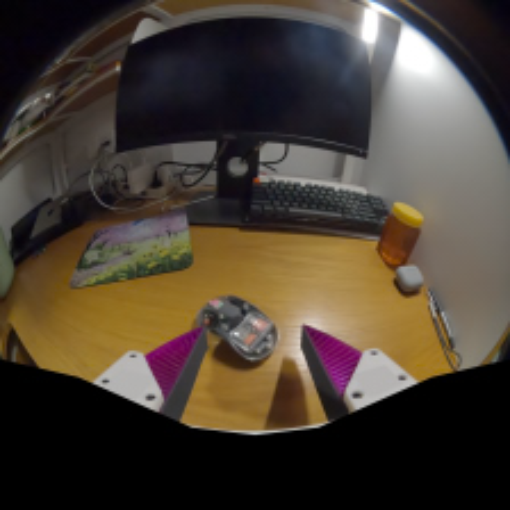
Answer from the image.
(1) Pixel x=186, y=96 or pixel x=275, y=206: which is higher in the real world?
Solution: Pixel x=186, y=96
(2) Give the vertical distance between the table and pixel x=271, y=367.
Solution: 0.000 metres
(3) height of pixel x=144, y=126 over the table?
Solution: 0.228 metres
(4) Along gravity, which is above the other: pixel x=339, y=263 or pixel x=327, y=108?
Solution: Pixel x=327, y=108
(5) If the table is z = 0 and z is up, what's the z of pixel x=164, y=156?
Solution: 0.118 metres
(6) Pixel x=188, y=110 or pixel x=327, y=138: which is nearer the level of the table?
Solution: Pixel x=327, y=138
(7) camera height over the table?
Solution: 0.215 metres
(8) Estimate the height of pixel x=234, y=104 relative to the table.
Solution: 0.253 metres
